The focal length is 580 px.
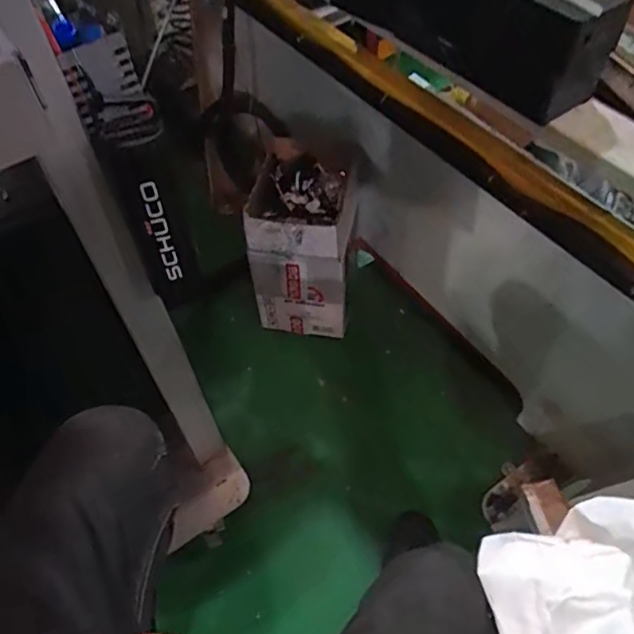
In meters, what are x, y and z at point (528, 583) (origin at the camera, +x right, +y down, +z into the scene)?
(0.091, 0.115, 0.253)

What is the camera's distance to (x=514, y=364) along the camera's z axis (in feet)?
4.18

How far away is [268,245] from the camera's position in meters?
1.26

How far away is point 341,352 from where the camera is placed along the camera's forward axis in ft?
4.89

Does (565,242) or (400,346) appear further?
(400,346)

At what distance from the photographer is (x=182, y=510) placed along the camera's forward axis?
1.09 metres

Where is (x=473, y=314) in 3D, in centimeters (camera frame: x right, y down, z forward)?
(34.0, -0.6, 127.2)

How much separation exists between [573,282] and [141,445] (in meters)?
0.86

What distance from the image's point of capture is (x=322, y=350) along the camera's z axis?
150.3 cm

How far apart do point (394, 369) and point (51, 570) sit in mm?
961

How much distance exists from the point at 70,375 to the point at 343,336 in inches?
29.76

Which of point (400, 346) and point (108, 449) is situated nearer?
point (108, 449)

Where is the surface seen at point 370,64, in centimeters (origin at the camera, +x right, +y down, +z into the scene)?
(9.8, -46.3, 107.1)

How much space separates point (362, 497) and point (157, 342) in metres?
0.65

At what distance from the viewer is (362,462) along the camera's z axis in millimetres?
1335

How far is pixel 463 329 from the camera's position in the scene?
4.334 feet

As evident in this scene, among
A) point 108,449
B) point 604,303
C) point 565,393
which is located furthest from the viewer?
point 565,393

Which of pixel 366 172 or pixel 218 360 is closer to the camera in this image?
pixel 366 172

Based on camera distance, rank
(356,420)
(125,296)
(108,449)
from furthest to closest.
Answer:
(356,420) > (125,296) > (108,449)

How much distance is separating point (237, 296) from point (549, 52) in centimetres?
99.8

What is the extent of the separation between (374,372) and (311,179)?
48.9 centimetres

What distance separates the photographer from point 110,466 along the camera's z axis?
610mm

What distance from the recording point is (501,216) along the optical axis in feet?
3.64
